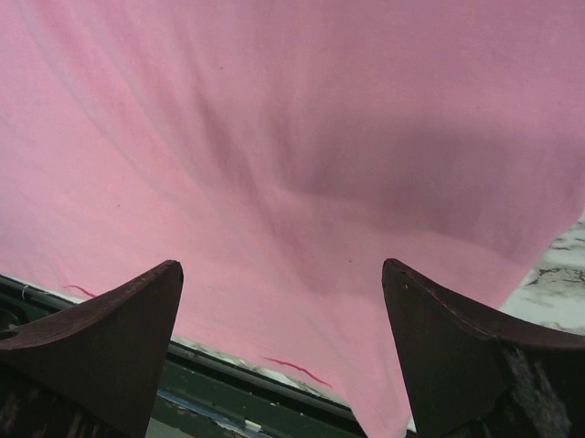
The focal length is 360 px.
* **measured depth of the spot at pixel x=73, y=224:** 27.6 cm.
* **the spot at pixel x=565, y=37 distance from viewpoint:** 11.6 cm.
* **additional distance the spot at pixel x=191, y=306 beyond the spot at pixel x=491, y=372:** 20.4 cm.
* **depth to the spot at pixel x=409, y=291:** 11.3 cm.
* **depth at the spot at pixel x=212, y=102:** 17.5 cm.
